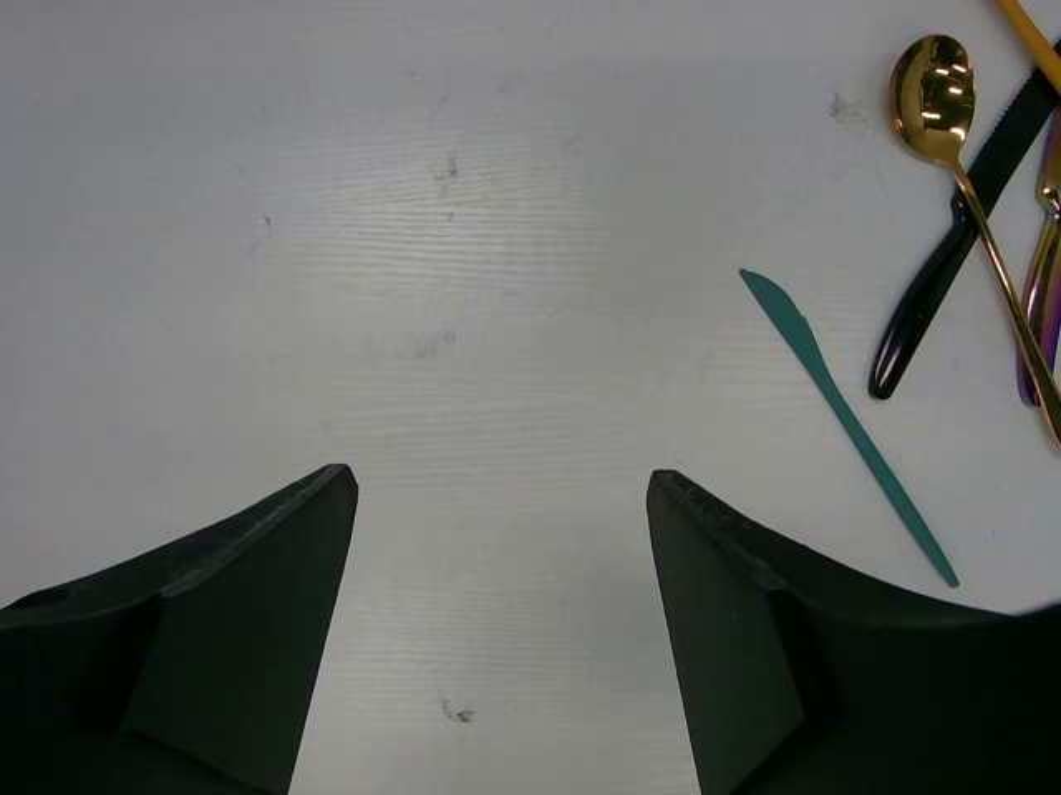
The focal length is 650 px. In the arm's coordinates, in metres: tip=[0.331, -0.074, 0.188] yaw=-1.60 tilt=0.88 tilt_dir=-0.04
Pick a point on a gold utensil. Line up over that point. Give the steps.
Gold utensil: at (1040, 289)
Spot straight below the gripper: (510, 442)
Offset right in the image ≈ 0.258 m
Offset up in the image ≈ 0.077 m
Image right, in the arm's axes = (cos(yaw), sin(yaw)) = (cos(-1.60), sin(-1.60)) = (-0.029, -1.000)
Image up, in the arm's axes = (-sin(yaw), cos(yaw)) = (1.000, -0.029)
Move = offset right · image right + offset up · image up = 0.258 · (-0.029, -1.000) + 0.077 · (1.000, -0.029) = (0.070, -0.260) m
New position = tip + move = (0.331, -0.074) + (0.070, -0.260) = (0.401, -0.334) m
Distance to move = √(0.070² + (-0.260)²) = 0.269 m
Lined up before the move (within 0.02 m)? 0.269 ≥ 0.02, so no
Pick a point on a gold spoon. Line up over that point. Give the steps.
Gold spoon: at (934, 86)
Spot straight below the gripper: (510, 442)
Offset right in the image ≈ 0.192 m
Offset up in the image ≈ 0.165 m
Image right, in the arm's axes = (cos(yaw), sin(yaw)) = (cos(-1.60), sin(-1.60)) = (-0.029, -1.000)
Image up, in the arm's axes = (-sin(yaw), cos(yaw)) = (1.000, -0.029)
Move = offset right · image right + offset up · image up = 0.192 · (-0.029, -1.000) + 0.165 · (1.000, -0.029) = (0.159, -0.197) m
New position = tip + move = (0.331, -0.074) + (0.159, -0.197) = (0.490, -0.271) m
Distance to move = √(0.159² + (-0.197)²) = 0.253 m
Lined up before the move (within 0.02 m)? 0.253 ≥ 0.02, so no
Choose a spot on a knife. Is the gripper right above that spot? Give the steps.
Knife: at (1000, 156)
Spot straight below the gripper: (510, 442)
Offset right in the image ≈ 0.236 m
Offset up in the image ≈ 0.140 m
Image right, in the arm's axes = (cos(yaw), sin(yaw)) = (cos(-1.60), sin(-1.60)) = (-0.029, -1.000)
Image up, in the arm's axes = (-sin(yaw), cos(yaw)) = (1.000, -0.029)
Move = offset right · image right + offset up · image up = 0.236 · (-0.029, -1.000) + 0.140 · (1.000, -0.029) = (0.133, -0.240) m
New position = tip + move = (0.331, -0.074) + (0.133, -0.240) = (0.464, -0.314) m
Distance to move = √(0.133² + (-0.240)²) = 0.274 m
Lined up (within 0.02 m)? 0.274 ≥ 0.02, so no
